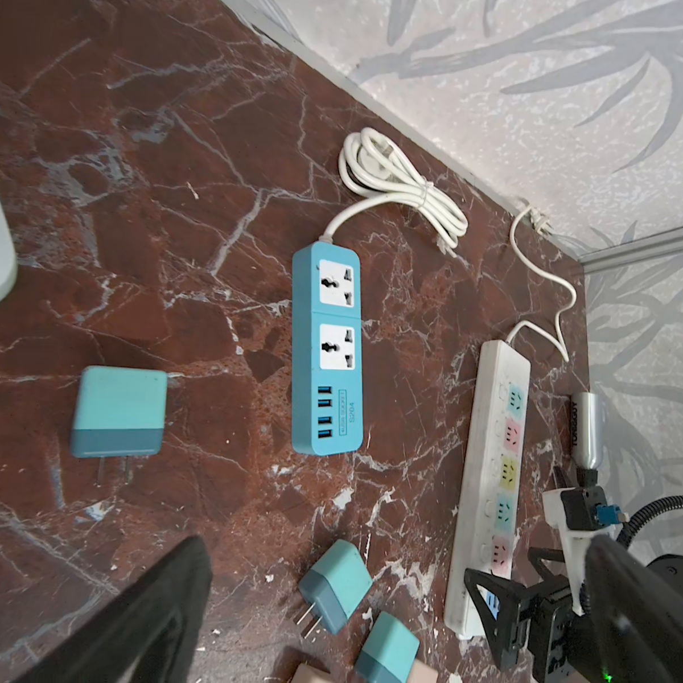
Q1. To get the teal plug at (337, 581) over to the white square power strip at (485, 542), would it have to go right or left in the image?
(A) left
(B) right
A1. (B)

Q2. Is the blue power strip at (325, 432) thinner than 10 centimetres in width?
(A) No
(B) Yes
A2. (B)

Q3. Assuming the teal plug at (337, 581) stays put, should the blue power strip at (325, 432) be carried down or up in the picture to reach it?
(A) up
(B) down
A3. (B)

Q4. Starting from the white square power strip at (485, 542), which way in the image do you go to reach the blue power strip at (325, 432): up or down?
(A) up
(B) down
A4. (A)

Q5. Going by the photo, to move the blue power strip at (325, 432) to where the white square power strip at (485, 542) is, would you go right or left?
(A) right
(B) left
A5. (A)

